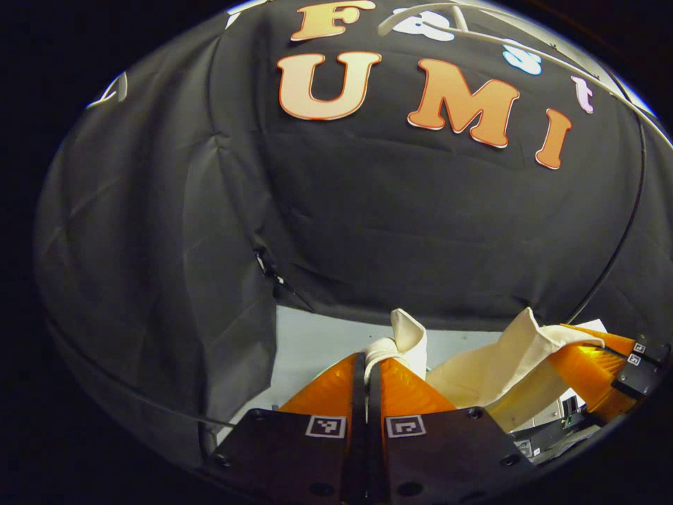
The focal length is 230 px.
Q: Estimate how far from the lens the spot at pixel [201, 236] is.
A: Its depth is about 26 in.
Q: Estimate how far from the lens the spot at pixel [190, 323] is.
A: Its depth is about 23 in.
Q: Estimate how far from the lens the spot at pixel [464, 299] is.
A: Its depth is about 38 in.
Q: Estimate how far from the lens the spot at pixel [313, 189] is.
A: Its depth is about 28 in.
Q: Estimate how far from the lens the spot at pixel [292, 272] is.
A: Its depth is about 37 in.
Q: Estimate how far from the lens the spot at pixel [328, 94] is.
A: Its depth is about 20 in.
